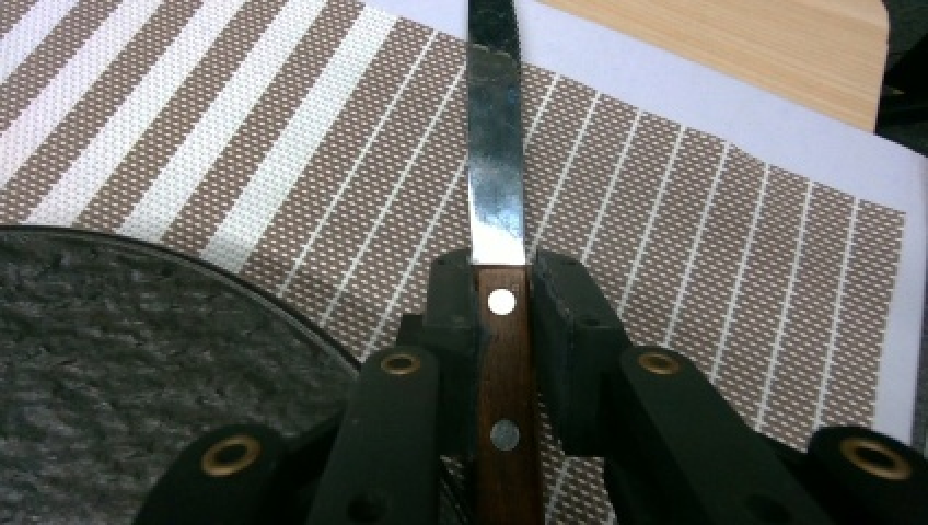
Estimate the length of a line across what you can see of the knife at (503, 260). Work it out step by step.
Real size ≈ 1.1 cm
Edge pixels: (472, 262), (527, 260)
Size in the image = √((527 − 472)² + (262 − 260)²) = 55 px
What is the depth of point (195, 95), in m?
0.135
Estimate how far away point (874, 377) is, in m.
0.115
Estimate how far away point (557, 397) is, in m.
0.077
